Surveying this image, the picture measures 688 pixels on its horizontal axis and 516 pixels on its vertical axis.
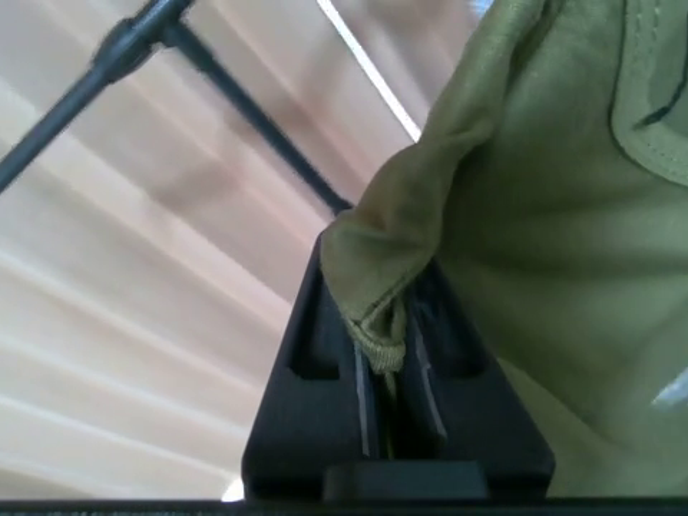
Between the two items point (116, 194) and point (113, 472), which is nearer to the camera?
point (116, 194)

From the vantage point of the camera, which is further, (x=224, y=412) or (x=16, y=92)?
(x=224, y=412)

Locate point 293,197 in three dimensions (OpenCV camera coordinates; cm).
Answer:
(-8.6, -10.2, 78.7)

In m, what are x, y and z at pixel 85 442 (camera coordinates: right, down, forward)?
(-0.568, 0.405, 1.014)

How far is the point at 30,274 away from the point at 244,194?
353 millimetres

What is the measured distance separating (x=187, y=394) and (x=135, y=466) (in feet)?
0.971

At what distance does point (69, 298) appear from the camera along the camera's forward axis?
76.4 centimetres

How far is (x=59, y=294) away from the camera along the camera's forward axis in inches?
29.64

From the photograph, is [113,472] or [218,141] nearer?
[218,141]

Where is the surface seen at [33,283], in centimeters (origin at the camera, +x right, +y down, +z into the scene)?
(-48.9, 4.0, 72.7)

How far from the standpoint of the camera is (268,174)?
0.743m

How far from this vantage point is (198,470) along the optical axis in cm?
120.0

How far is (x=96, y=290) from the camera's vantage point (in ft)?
2.518

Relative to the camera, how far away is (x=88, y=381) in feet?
2.935

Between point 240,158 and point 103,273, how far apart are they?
0.958ft

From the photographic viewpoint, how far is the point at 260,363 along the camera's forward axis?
3.297 feet

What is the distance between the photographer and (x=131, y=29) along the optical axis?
38.2 centimetres

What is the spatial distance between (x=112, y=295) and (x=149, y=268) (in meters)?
0.085

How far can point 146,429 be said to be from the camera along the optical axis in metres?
1.038

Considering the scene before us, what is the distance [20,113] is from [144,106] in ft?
0.473

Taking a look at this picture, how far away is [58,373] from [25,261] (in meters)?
0.269
